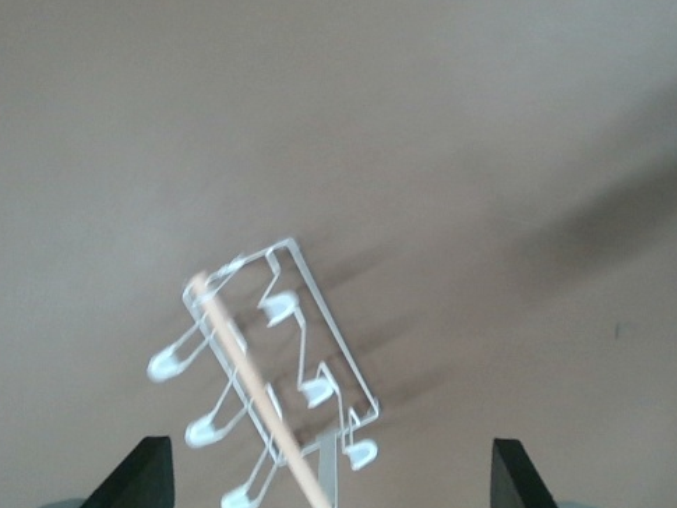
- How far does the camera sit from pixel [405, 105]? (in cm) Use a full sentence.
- The distance between the lens and pixel [405, 105] is 58.6 cm.
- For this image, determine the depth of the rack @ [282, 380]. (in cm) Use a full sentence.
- Along the camera's viewing axis, the rack @ [282, 380] is 62.0 cm out.
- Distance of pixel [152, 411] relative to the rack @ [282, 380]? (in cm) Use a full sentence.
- Going straight from the rack @ [282, 380] to pixel [152, 411] covers 15.2 cm.
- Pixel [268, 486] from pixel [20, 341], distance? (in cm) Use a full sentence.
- The real-world distance between pixel [268, 486] and pixel [20, 341] is approximately 32.4 cm.
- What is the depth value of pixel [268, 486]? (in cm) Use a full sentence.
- Pixel [268, 486] sits 63.5 cm from the camera.
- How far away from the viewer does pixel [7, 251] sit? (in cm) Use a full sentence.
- From where the picture was taken, pixel [7, 251] is about 59.9 cm away.
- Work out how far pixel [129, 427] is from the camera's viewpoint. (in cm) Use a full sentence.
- The camera sees pixel [129, 427] at a depth of 62.5 cm.
